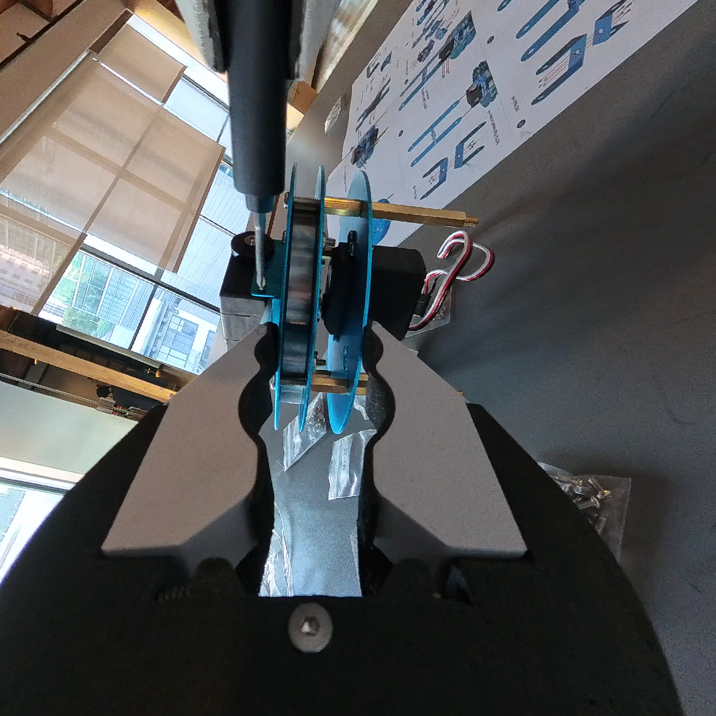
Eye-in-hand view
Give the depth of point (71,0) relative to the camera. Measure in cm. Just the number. 410.0
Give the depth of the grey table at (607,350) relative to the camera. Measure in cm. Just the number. 15.4
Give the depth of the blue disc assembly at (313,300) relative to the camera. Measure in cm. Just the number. 13.4
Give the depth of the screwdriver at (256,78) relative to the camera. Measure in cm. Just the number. 9.7
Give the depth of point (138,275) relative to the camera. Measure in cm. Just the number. 371.3
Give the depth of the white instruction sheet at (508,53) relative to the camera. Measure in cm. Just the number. 26.9
